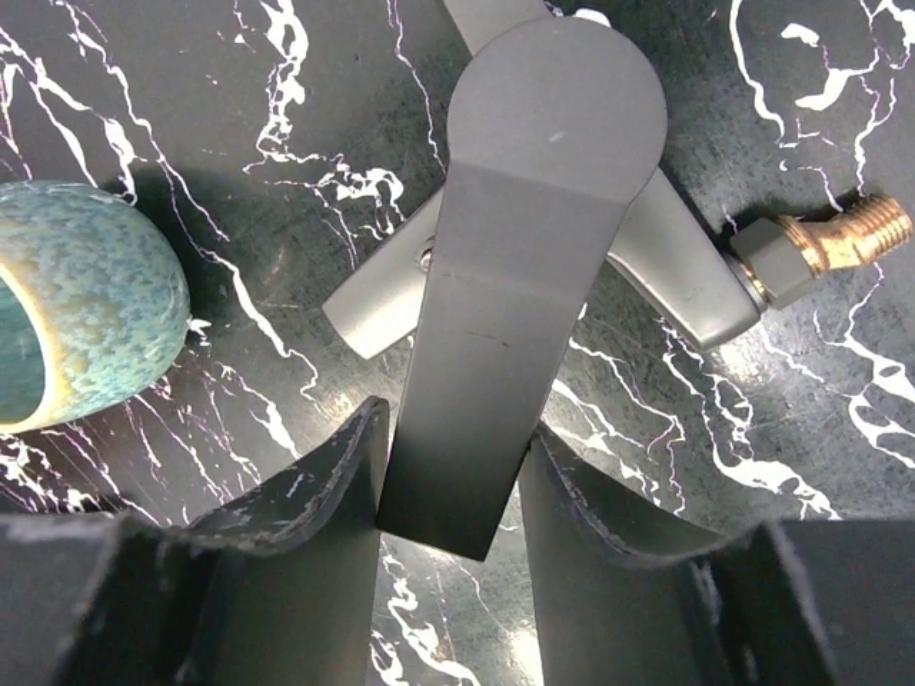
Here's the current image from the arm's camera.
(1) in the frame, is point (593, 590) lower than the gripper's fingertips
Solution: Yes.
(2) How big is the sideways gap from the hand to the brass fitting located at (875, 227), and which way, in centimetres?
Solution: 13.8 cm to the right.
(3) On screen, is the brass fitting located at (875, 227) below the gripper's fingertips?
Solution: No.
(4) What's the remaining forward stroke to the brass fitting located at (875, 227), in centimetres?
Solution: About 6.7 cm.
